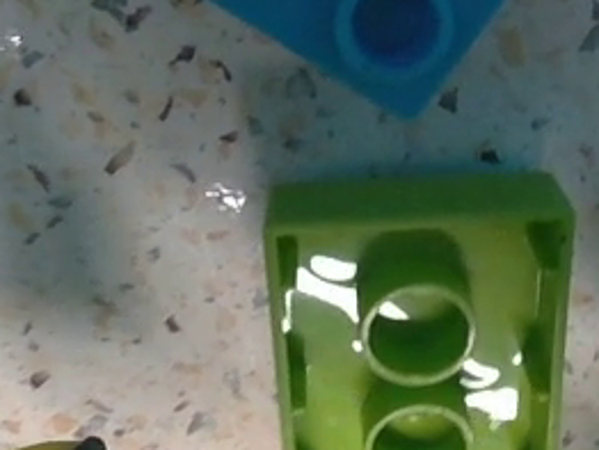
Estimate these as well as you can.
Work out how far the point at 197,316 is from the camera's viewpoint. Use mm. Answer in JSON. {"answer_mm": 111}
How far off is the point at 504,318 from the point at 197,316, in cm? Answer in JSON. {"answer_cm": 3.7}
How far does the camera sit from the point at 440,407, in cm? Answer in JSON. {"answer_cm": 10.2}
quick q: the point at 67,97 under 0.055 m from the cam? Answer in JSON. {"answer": false}
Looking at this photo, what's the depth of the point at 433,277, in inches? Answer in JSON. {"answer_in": 3.7}
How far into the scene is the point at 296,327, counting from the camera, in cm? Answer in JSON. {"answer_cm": 10.3}
